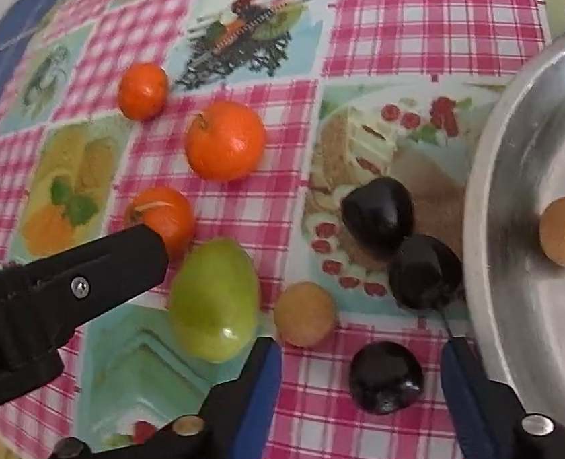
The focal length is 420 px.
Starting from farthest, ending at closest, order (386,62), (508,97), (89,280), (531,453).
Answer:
(386,62) > (508,97) > (89,280) > (531,453)

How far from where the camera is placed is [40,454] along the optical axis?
0.684ft

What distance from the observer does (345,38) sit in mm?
219

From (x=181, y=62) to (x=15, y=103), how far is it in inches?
9.74

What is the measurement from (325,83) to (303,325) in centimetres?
12.9

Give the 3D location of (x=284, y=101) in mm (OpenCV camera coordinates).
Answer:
(-1, -69, 217)

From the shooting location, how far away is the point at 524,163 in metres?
0.143

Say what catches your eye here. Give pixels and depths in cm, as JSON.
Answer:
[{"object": "counter", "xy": [407, 2], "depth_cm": 21.1}, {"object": "shiny metal bowl", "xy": [501, 157], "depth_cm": 13.3}, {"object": "dark purple round plum", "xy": [385, 377], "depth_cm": 13.3}]

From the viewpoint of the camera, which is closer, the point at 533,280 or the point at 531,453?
the point at 531,453

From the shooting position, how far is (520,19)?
181mm

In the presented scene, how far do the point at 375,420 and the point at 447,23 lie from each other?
0.676 ft

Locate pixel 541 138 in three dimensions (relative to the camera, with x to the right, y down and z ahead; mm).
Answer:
(107, -39, 145)

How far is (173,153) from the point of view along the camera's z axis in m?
0.237

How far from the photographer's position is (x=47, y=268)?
3.60 inches

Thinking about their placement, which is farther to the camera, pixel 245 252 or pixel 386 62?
pixel 386 62

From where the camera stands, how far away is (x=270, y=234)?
194 millimetres

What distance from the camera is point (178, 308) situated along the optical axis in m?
0.162

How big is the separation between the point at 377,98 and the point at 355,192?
64 mm
